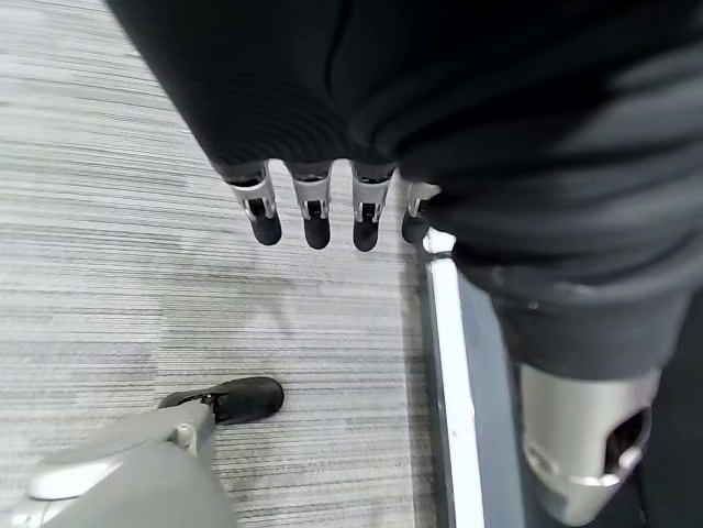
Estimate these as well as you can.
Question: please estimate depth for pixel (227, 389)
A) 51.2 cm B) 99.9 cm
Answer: A

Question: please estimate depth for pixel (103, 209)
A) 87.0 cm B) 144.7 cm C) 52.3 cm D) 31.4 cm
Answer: C

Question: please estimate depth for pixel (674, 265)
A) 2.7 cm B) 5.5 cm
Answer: B

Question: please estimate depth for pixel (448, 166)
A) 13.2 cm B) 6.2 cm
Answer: B

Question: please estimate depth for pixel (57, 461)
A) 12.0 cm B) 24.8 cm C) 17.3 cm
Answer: B

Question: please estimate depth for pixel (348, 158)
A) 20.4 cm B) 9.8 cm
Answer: B

